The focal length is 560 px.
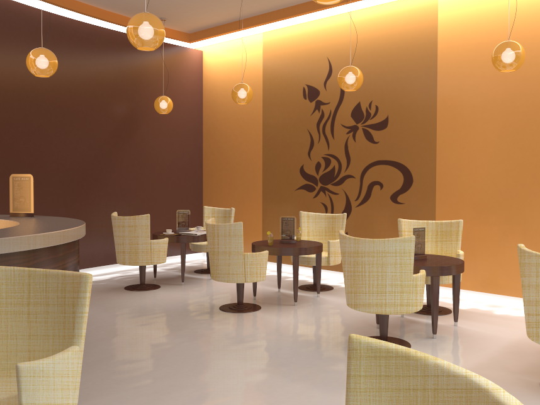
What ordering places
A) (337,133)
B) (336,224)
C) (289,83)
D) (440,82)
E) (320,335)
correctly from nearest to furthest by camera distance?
(320,335) → (440,82) → (336,224) → (337,133) → (289,83)

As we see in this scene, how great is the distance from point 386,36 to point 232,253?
379 cm

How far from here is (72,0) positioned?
7882mm

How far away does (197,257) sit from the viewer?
10404mm

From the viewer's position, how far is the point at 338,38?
8.11 meters

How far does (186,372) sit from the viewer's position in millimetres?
4290

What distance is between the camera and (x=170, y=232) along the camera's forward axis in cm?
785

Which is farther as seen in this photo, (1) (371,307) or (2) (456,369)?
(1) (371,307)

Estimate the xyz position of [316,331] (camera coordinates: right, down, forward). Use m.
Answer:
(0.45, 1.25, 5.42)

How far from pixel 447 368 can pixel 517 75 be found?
5787mm

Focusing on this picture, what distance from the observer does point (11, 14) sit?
7300mm

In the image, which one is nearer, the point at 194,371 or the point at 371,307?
the point at 194,371

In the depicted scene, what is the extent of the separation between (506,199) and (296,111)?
351cm

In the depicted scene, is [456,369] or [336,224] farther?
[336,224]

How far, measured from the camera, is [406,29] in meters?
7.37

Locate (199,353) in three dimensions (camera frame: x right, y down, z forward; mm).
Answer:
(-598, 1277, 4748)

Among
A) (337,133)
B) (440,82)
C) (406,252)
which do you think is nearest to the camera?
(406,252)

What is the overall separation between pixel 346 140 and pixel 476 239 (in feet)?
7.67

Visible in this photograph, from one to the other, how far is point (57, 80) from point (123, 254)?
277 centimetres

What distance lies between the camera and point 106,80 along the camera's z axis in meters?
8.70

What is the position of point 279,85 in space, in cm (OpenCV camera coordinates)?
(15, -187, 895)

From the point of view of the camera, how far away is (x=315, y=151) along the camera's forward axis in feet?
27.8

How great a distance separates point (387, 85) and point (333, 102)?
36.1 inches
